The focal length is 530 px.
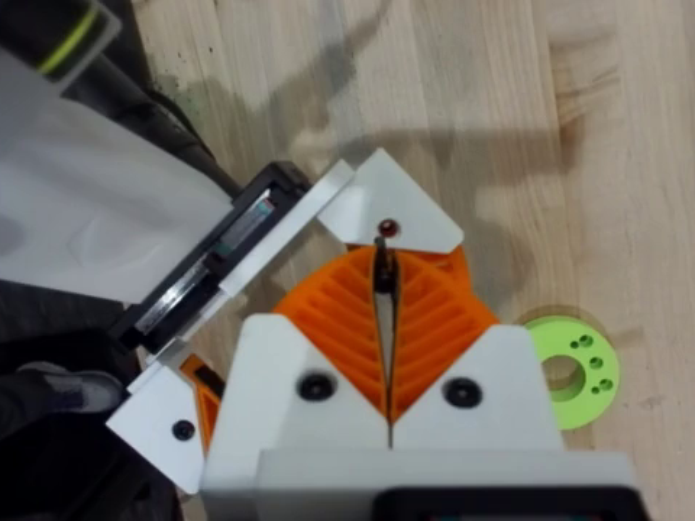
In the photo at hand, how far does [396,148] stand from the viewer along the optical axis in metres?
0.37

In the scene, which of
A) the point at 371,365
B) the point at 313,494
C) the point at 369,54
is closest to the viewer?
the point at 313,494

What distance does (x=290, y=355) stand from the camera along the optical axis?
0.15m

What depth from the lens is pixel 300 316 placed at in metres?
0.17

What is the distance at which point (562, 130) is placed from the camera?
35.7 centimetres

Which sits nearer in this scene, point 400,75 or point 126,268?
point 126,268

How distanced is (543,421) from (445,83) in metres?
0.28

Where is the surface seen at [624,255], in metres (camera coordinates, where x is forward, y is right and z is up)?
(0.374, 0.200, 0.004)

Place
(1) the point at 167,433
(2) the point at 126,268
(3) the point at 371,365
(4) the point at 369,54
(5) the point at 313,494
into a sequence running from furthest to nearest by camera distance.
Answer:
(4) the point at 369,54, (1) the point at 167,433, (2) the point at 126,268, (3) the point at 371,365, (5) the point at 313,494

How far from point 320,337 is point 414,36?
0.26 meters

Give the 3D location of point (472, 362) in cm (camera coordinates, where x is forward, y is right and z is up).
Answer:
(15.5, 3.7, -3.0)

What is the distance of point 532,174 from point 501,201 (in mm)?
28

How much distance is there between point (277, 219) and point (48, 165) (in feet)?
0.24

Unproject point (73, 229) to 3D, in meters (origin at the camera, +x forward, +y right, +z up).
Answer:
(0.158, -0.078, 0.009)

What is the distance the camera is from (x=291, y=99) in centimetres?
37.2

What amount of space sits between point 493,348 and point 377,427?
0.05m

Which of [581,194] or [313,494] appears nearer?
[313,494]

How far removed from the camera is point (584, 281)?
38.1 centimetres

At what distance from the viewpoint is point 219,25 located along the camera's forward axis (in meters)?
0.36

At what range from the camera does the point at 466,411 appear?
0.13 meters

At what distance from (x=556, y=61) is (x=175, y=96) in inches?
10.29

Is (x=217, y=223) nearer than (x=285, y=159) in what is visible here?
Yes

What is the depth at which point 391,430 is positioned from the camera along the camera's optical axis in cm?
12.9
